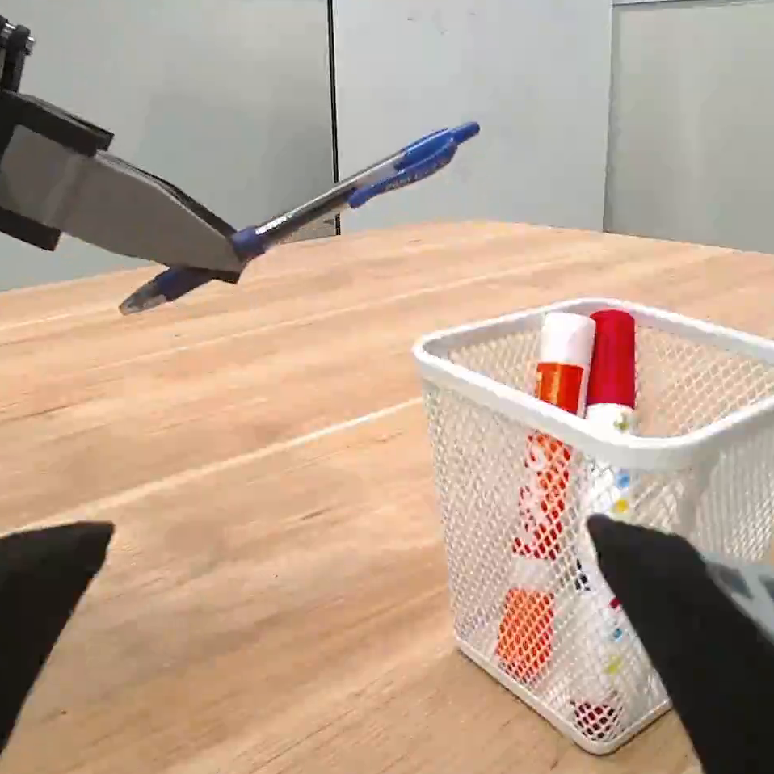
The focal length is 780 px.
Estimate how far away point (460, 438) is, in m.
0.23
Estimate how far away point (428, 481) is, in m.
0.39
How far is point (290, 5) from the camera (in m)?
2.25
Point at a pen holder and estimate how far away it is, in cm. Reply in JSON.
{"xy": [519, 603], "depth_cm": 23.0}
